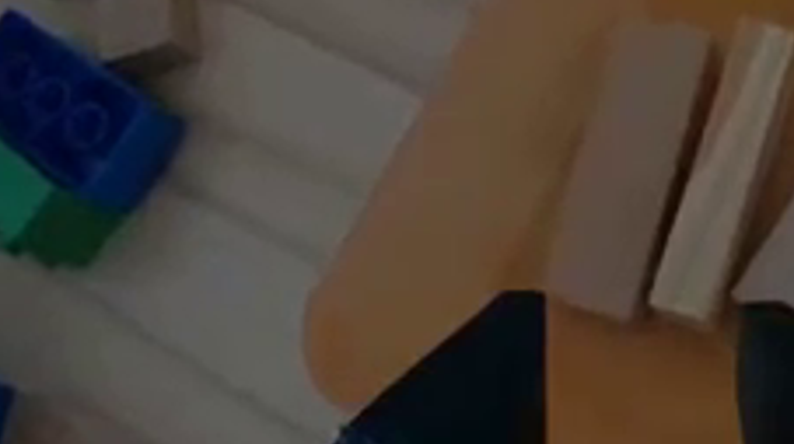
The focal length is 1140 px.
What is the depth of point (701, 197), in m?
0.263
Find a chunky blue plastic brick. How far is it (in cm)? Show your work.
Position in the image: (50, 99)
Opposite edges: (33, 162), (100, 64)
Apparent size = sqrt((100 - 33)^2 + (162 - 64)^2) = 119 px
Actual size: about 3.3 cm
Depth = focal length * actual size / apparent size = 1140 * 3.3 / 119 = 31.6 cm
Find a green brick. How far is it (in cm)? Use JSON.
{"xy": [40, 222], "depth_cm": 30.3}
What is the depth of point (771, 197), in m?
0.281
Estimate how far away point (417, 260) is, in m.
0.294
